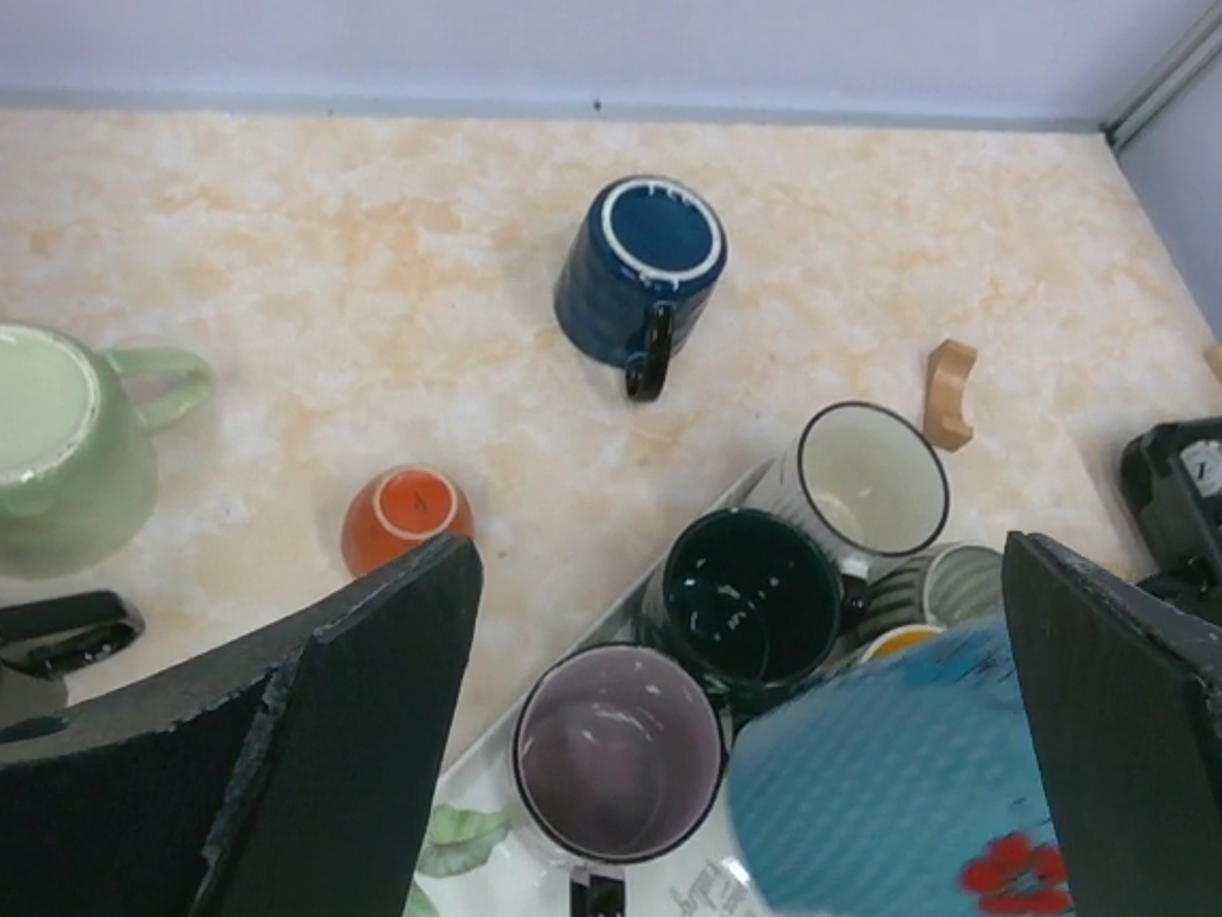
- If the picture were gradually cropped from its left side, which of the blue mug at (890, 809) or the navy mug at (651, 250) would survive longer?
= the blue mug
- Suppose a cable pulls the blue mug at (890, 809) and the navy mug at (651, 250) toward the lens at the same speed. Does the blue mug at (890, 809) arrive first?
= yes
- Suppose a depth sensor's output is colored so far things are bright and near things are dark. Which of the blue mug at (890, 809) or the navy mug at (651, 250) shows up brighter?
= the navy mug
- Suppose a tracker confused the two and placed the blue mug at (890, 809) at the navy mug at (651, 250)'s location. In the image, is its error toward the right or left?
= left
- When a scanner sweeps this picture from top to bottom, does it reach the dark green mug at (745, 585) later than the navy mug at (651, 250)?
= yes
